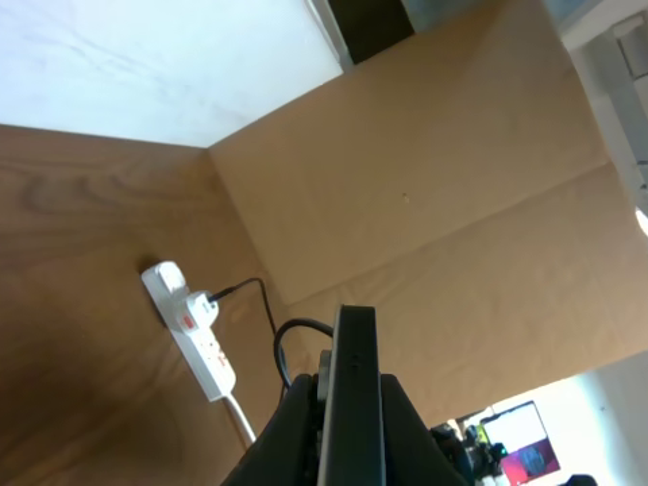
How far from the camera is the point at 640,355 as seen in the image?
335.6cm

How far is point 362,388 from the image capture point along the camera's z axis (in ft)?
0.269

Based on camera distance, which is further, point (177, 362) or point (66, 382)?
point (177, 362)

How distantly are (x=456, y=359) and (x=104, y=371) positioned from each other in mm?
738

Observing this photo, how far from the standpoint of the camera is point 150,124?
2.350 ft

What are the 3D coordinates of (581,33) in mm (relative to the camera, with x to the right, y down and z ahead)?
(1674, -1367, 2742)

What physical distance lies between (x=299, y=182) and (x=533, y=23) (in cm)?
57.0

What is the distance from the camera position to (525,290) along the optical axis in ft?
3.021

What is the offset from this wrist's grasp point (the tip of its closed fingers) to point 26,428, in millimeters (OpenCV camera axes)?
(-255, 123, 285)

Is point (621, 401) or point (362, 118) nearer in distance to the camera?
point (362, 118)

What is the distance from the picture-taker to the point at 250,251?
0.999m

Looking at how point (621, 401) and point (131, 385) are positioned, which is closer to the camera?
point (131, 385)

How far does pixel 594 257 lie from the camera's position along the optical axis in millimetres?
878

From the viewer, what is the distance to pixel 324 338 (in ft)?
3.420

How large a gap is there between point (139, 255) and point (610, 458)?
171.52 inches

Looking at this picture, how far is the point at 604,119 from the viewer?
10.237 feet

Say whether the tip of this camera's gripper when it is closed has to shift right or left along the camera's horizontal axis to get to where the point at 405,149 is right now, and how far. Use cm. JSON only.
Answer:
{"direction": "right", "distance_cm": 16.9}

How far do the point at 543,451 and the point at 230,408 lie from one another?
11.887 feet

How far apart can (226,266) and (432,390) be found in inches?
21.39

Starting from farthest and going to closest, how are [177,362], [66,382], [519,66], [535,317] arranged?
[535,317] > [519,66] > [177,362] > [66,382]

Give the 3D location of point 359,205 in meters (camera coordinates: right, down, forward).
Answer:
(0.080, -0.081, 0.962)

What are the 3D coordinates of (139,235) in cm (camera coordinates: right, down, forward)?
(-26.6, -1.1, 64.9)

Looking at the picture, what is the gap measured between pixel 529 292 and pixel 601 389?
10.908 ft

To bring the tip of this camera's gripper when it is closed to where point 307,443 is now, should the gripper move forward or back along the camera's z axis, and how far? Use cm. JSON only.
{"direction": "back", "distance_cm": 2.2}

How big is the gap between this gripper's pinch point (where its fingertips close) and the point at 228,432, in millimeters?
606

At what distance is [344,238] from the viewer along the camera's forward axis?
98.1 cm

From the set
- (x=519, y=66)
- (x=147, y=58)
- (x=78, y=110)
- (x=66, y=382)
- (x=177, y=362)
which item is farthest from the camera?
(x=519, y=66)
